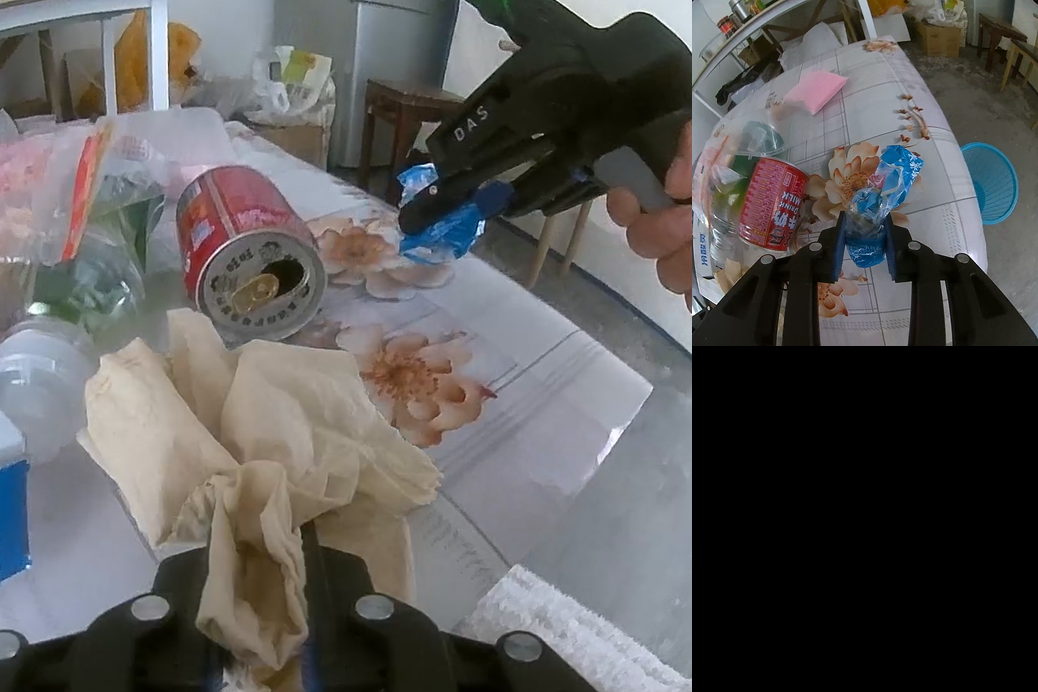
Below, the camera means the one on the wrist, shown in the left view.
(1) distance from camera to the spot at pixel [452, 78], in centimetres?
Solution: ~174.8 cm
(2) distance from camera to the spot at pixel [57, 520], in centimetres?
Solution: ~13.9 cm
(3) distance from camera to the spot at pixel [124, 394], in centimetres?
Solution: ~11.9 cm
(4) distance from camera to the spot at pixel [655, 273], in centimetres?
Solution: ~132.0 cm
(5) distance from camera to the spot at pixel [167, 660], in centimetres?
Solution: ~5.9 cm
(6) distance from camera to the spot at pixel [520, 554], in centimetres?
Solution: ~16.0 cm
